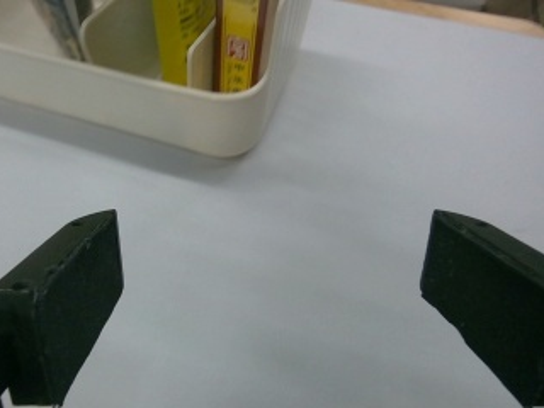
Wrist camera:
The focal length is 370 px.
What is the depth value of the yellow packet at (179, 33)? 15.2 cm
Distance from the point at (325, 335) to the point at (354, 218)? 6.2 cm
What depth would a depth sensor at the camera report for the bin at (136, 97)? 16.9 cm
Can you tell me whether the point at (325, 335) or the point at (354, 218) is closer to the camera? the point at (325, 335)
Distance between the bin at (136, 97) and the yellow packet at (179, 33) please 3.7 cm
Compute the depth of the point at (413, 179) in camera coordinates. 20.9 cm
